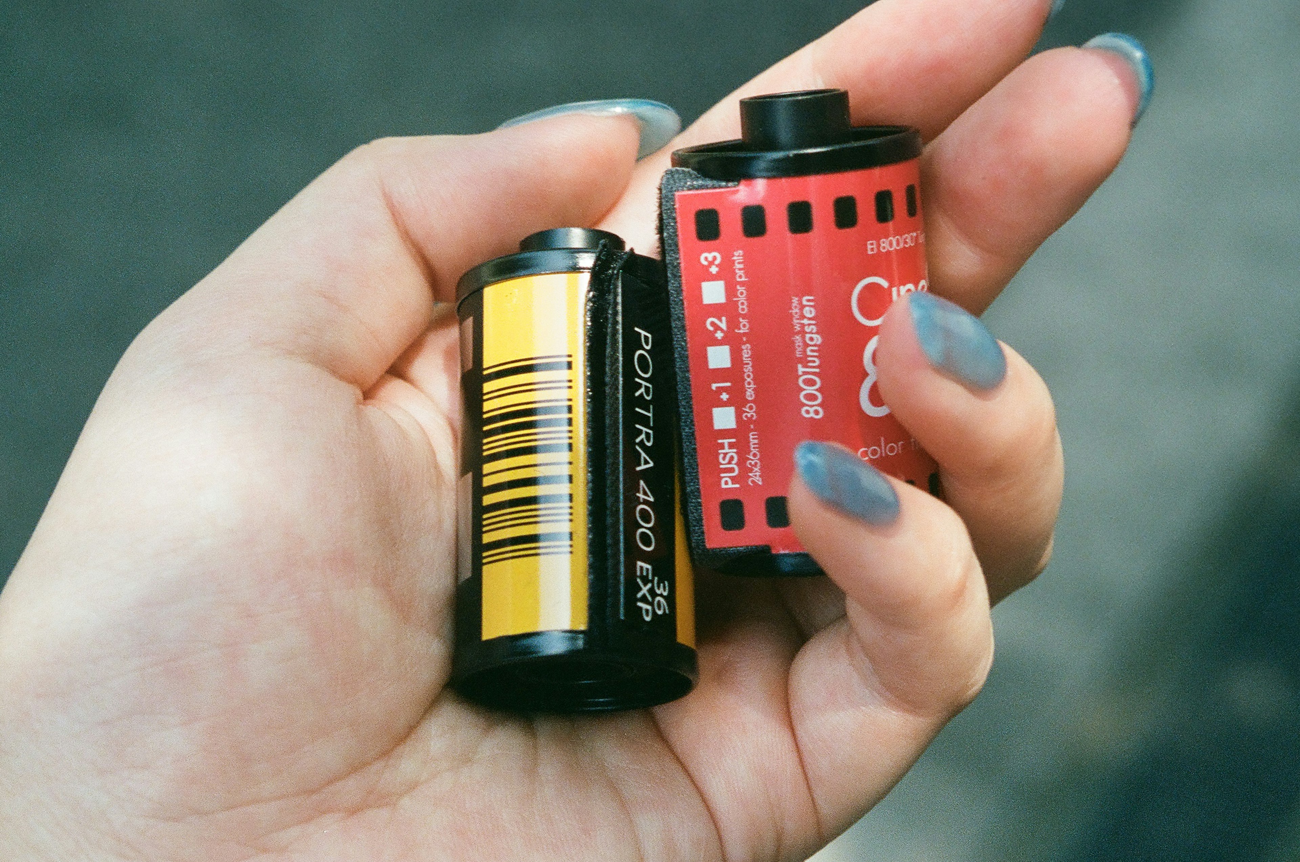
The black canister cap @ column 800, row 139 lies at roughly 18.8 cm from the camera.
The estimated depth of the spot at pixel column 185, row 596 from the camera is 18.5 cm.
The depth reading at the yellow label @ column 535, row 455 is 18.9 cm.
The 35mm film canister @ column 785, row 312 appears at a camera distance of 18.8 cm.
